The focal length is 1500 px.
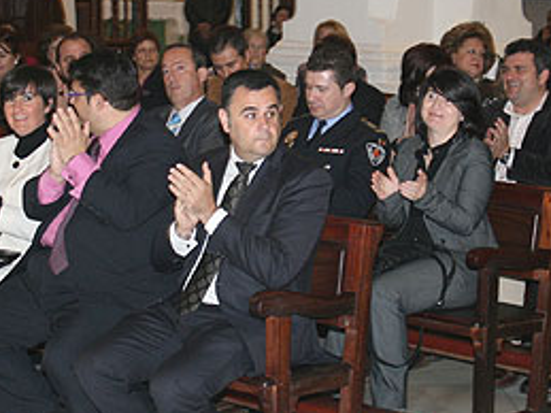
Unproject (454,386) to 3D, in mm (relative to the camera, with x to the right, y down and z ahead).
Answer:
(726, 729, 6157)

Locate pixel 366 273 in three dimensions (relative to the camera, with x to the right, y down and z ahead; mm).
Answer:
(288, 210, 4756)

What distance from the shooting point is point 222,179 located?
16.1 ft

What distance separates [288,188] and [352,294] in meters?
0.40

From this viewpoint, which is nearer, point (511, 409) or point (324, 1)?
point (511, 409)

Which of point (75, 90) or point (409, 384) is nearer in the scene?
point (75, 90)

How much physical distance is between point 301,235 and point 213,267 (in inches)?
14.2

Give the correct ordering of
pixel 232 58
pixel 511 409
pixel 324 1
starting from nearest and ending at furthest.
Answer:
pixel 511 409 < pixel 232 58 < pixel 324 1

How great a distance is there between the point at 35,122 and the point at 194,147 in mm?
880

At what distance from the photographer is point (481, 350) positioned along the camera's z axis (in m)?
5.30

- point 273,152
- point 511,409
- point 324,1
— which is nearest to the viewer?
point 273,152

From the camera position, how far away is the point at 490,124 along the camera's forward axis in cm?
646

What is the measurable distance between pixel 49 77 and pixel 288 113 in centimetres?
227

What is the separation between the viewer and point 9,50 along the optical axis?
7.97 meters

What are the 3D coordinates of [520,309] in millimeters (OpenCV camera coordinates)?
(912, 384, 5641)

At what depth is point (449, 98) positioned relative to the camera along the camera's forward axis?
5.45 m

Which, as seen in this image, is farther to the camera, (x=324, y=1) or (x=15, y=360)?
(x=324, y=1)

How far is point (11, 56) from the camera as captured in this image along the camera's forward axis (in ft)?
26.1

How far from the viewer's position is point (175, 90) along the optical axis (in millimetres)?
6574

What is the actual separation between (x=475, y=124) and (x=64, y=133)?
1498 millimetres

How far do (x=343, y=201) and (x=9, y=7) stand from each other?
7.60m

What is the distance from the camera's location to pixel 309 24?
8.69 meters

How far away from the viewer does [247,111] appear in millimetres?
4698
